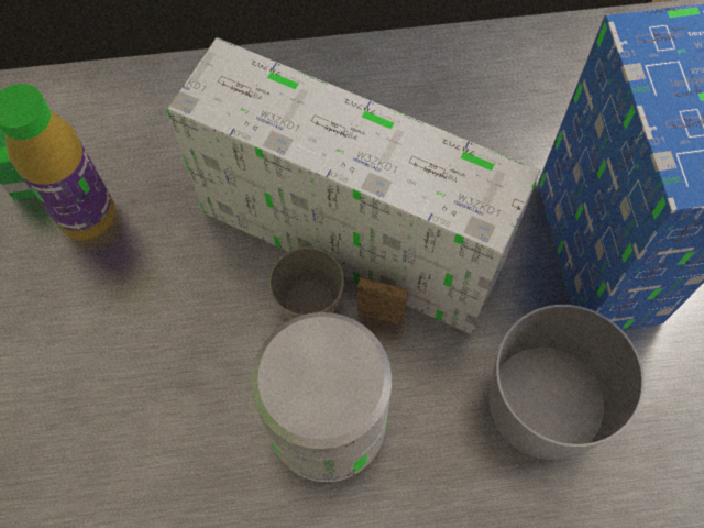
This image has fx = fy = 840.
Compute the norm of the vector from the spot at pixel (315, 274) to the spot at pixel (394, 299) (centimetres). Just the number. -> 6.8
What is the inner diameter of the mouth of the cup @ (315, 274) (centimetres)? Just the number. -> 4.5
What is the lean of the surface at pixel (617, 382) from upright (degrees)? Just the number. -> 5
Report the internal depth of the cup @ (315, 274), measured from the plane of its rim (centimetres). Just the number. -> 3.9
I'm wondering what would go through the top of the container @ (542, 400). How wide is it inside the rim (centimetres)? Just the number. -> 8.2
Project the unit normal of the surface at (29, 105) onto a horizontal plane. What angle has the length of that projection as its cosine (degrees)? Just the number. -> 90
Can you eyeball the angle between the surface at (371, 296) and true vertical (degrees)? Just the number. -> 0
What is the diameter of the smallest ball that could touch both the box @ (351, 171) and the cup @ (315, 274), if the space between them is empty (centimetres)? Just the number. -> 0.5
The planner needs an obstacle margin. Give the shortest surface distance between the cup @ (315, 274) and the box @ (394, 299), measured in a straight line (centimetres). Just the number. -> 0.9
